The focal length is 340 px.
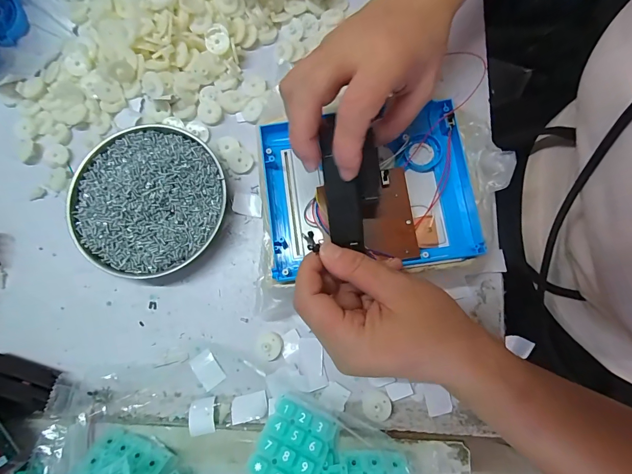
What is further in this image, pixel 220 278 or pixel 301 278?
pixel 220 278

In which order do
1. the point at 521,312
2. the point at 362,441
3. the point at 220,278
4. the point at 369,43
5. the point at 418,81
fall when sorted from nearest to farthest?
the point at 369,43
the point at 418,81
the point at 362,441
the point at 220,278
the point at 521,312

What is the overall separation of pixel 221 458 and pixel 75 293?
0.630 ft

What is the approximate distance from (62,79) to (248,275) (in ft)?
0.89

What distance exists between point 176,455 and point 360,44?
0.32m

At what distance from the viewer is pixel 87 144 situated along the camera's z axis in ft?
1.08

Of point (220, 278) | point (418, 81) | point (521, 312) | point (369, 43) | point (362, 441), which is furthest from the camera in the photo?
point (521, 312)

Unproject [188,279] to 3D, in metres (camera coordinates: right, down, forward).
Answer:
(-0.114, 0.038, 0.305)

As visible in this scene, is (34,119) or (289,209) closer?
(289,209)

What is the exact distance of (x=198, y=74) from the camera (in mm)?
332

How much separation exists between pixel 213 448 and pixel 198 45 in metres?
0.36

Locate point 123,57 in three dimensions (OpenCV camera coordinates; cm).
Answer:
(-18.2, -17.0, 32.3)

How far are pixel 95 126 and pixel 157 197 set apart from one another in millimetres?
113

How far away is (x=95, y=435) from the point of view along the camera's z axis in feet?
0.87

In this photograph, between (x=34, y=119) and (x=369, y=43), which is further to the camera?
(x=34, y=119)

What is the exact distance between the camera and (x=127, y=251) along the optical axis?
11.36 inches

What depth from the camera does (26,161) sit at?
1.083 ft

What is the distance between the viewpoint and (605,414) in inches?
8.95

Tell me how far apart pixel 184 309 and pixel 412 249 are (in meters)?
0.20

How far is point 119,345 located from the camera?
29.6 centimetres

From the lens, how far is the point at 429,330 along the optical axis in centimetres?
19.9

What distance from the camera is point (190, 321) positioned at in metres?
0.30

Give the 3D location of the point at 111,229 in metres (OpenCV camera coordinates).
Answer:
(-0.173, -0.006, 0.289)
